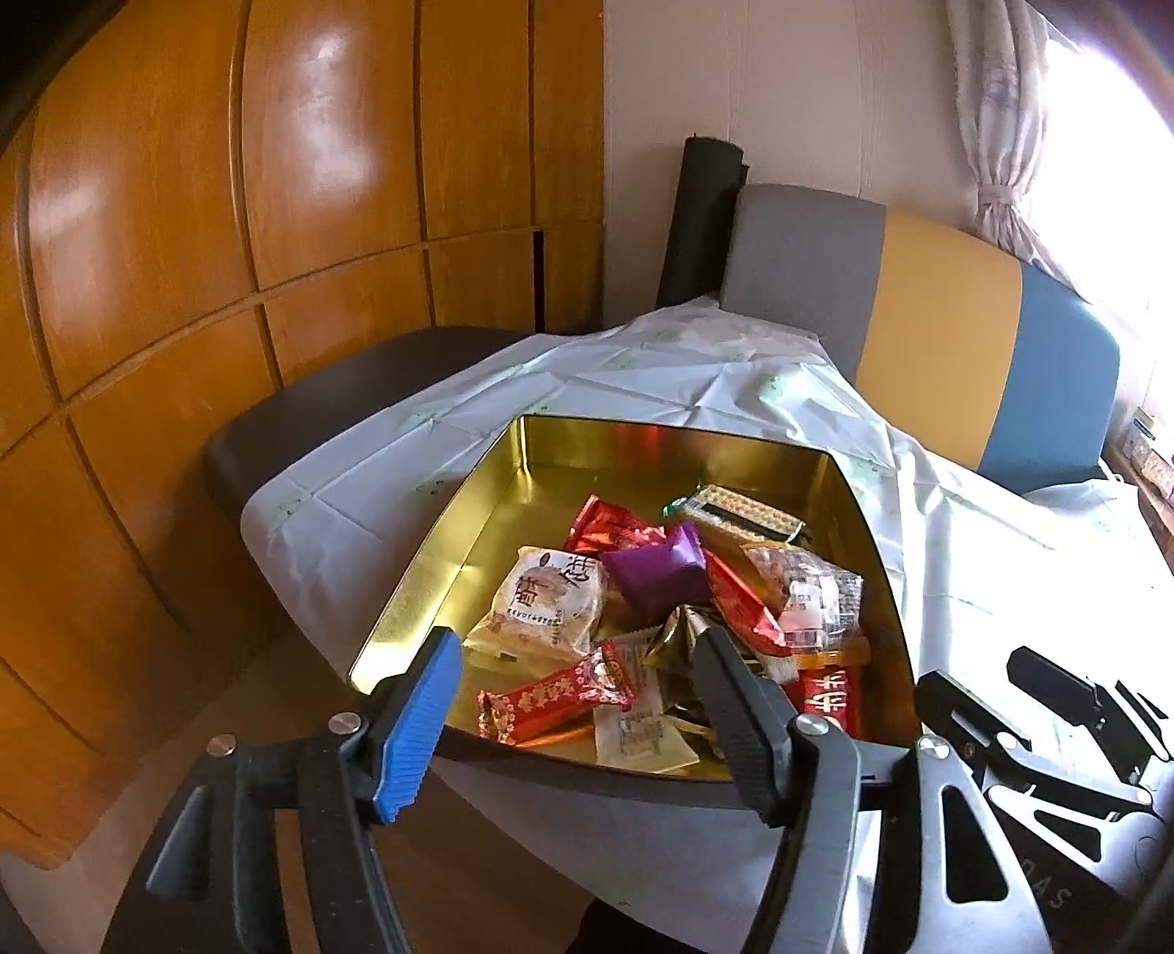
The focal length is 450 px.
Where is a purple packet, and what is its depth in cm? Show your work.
Position in the image: (658, 577)
Edges: (621, 591), (704, 559)
Span in pixels = √((704 − 621)² + (591 − 559)²) = 89 px
Real span ≈ 5.3 cm
Distance from the camera = focal length × real span / span in pixels = 450 × 5.3 / 89 = 26.8 cm
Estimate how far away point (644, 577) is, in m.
0.26
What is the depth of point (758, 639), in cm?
19.9
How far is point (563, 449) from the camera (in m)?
0.39
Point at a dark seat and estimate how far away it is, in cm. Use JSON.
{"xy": [332, 398], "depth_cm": 57.0}
